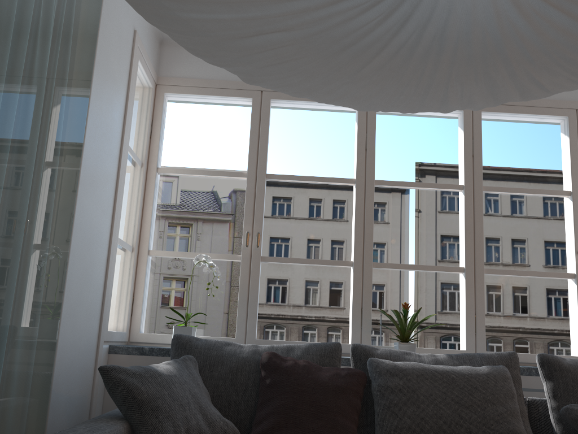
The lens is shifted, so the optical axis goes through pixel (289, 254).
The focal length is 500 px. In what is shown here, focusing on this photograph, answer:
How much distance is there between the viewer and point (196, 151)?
99.2ft

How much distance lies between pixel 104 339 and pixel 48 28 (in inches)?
57.3

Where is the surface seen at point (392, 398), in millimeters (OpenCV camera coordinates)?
(439, 611, 2127)

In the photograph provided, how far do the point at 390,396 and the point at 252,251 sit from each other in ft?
4.26

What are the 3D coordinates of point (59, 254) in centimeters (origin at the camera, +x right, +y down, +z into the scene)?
(-92, 0, 199)

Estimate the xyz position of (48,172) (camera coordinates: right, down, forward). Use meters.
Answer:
(-0.90, -0.31, 1.86)

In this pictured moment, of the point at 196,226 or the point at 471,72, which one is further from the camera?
the point at 196,226

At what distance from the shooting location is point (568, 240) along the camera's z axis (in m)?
29.9

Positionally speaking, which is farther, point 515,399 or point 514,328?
point 514,328

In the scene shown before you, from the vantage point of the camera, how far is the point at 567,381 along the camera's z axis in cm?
233

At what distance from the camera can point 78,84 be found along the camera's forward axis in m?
2.08

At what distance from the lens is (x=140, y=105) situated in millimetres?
30262

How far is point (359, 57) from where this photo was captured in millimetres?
1027

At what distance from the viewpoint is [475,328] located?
3.01 m

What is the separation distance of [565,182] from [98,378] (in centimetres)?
3312

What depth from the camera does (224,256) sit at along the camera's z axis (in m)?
3.06

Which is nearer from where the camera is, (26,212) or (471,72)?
(471,72)

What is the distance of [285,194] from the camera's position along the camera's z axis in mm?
60720

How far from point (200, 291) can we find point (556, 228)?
38903 mm

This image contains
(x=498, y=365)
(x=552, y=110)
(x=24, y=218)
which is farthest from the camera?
(x=552, y=110)

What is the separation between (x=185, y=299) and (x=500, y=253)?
35.5 metres

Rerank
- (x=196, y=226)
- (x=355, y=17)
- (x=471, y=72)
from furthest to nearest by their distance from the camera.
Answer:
(x=196, y=226)
(x=471, y=72)
(x=355, y=17)

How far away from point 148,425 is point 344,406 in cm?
80
